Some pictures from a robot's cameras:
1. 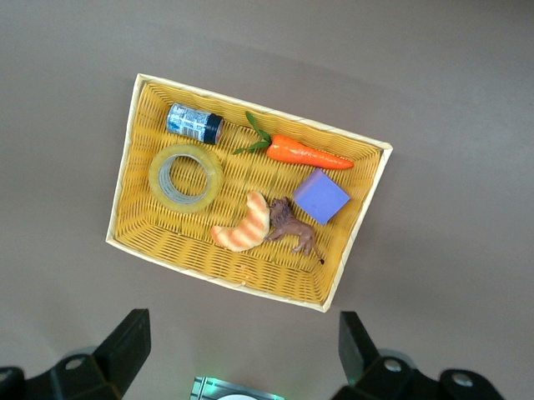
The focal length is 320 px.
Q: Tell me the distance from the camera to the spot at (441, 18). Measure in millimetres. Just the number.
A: 490
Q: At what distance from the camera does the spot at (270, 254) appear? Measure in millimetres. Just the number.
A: 573
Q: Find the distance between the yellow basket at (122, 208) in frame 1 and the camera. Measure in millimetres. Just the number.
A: 514
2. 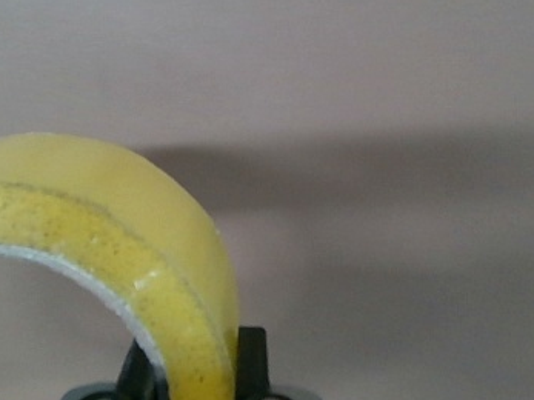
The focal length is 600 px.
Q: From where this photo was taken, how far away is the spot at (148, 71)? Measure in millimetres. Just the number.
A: 252
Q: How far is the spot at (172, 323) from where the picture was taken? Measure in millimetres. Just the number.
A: 128
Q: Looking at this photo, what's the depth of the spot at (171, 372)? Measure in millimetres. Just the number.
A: 131
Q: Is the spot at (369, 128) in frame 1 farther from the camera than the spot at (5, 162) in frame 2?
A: yes
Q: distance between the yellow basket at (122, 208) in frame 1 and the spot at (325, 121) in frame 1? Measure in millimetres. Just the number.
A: 359
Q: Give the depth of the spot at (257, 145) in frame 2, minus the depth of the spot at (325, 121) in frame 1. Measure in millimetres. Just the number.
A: -272
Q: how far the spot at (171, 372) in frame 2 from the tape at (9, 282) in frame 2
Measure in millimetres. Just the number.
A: 179
